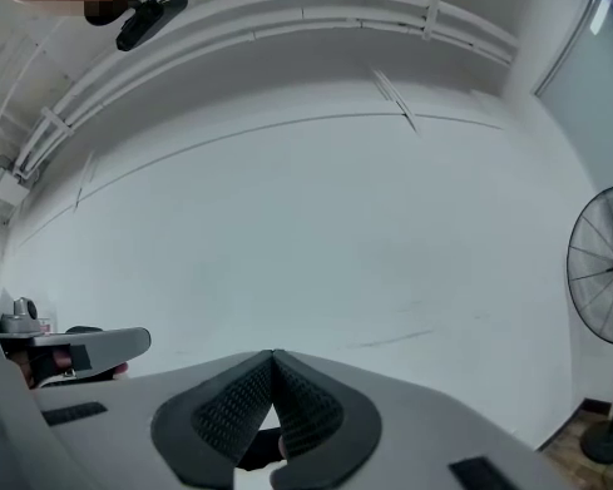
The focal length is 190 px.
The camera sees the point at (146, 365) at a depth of 22.3 inches.
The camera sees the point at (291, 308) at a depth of 26.2 inches.
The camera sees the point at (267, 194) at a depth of 32.2 inches.
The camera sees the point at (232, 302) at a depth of 26.4 inches.
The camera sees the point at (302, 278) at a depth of 27.6 inches.
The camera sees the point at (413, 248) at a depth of 28.9 inches.
